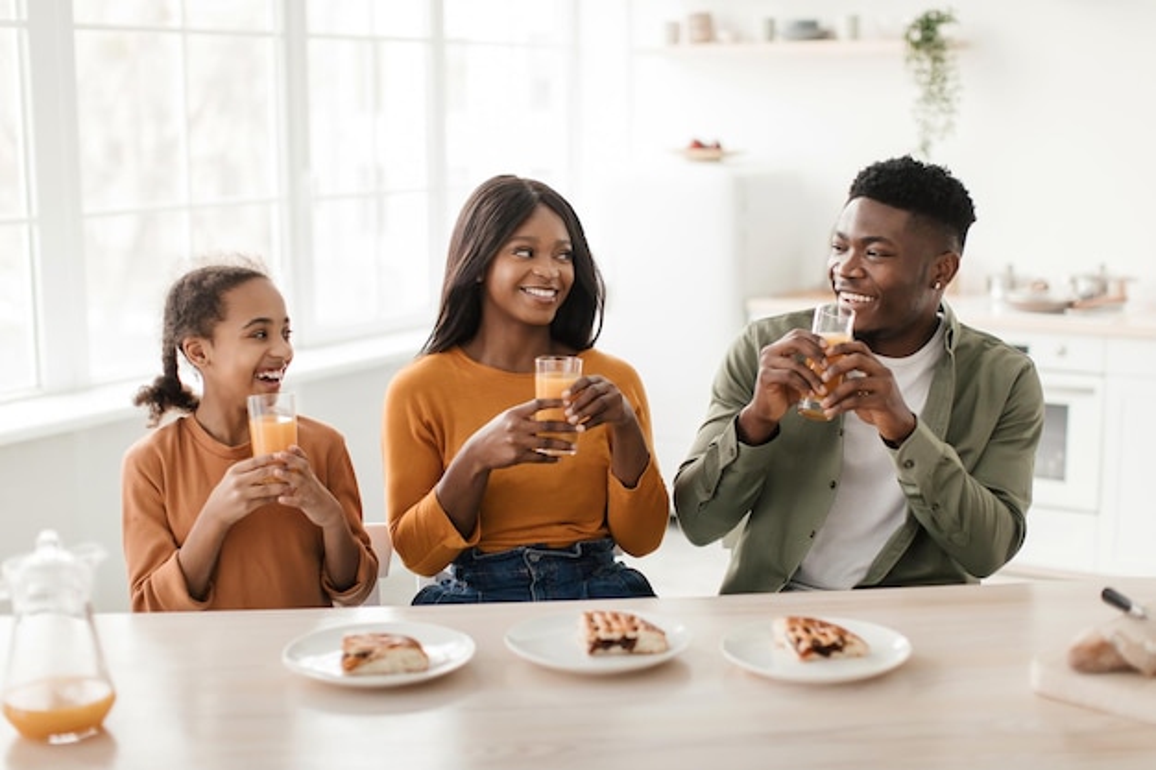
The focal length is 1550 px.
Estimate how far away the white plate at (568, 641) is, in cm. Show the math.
Edges: (503, 640), (689, 643)
Real size ~ 22.6 cm
Size in pixels = sqrt((689 - 503)**2 + (643 - 640)**2) = 186 px
Distance = focal length * real size / size in pixels = 1550 * 22.6 / 186 = 188.3 cm
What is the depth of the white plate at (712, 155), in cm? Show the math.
Edges: (678, 151), (737, 154)
Real size ~ 21.6 cm
Size in pixels = sqrt((737 - 678)**2 + (154 - 151)**2) = 59 px
Distance = focal length * real size / size in pixels = 1550 * 21.6 / 59 = 567.5 cm
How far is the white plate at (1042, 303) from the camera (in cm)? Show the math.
Edges: (1006, 300), (1070, 306)
Real size ~ 20.3 cm
Size in pixels = sqrt((1070 - 1006)**2 + (306 - 300)**2) = 64 px
Distance = focal length * real size / size in pixels = 1550 * 20.3 / 64 = 491.6 cm
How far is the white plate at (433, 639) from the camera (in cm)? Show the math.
Edges: (282, 662), (475, 646)
Real size ~ 23.1 cm
Size in pixels = sqrt((475 - 282)**2 + (662 - 646)**2) = 194 px
Distance = focal length * real size / size in pixels = 1550 * 23.1 / 194 = 184.6 cm
